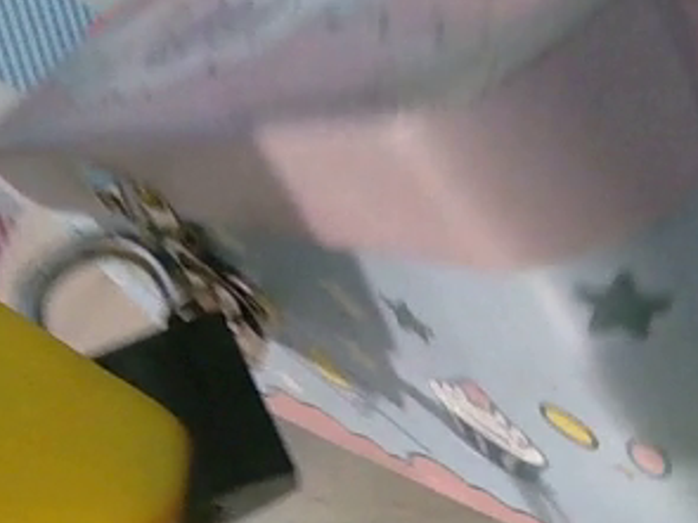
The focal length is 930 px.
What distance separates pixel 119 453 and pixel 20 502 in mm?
13

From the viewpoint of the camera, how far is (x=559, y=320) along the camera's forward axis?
72 millimetres

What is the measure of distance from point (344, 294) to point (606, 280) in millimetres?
40

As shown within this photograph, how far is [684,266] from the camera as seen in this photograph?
0.228ft

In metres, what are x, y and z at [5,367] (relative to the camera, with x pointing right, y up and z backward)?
(-0.040, -0.012, -0.107)

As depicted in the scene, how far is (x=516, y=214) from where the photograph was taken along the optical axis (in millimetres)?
66

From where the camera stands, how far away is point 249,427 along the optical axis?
12.1cm

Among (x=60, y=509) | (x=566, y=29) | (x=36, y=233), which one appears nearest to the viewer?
(x=566, y=29)

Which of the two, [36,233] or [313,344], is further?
[36,233]

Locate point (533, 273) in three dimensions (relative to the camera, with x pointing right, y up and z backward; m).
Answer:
(0.014, -0.001, -0.069)

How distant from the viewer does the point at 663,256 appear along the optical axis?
0.226ft

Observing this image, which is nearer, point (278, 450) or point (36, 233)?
point (278, 450)

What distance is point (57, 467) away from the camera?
0.106 metres

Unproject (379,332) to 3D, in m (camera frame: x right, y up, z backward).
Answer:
(0.003, -0.008, -0.105)

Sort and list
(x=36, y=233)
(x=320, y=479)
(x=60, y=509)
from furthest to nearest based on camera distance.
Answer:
1. (x=36, y=233)
2. (x=320, y=479)
3. (x=60, y=509)

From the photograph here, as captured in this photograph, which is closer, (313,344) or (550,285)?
(550,285)

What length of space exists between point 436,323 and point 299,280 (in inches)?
1.04

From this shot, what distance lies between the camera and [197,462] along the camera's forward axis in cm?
11.9

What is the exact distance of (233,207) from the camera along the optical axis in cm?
10.8

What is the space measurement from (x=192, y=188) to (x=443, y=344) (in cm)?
3.9

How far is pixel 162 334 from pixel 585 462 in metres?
0.065

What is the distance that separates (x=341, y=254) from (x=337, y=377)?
0.049m

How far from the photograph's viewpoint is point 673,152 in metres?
0.066
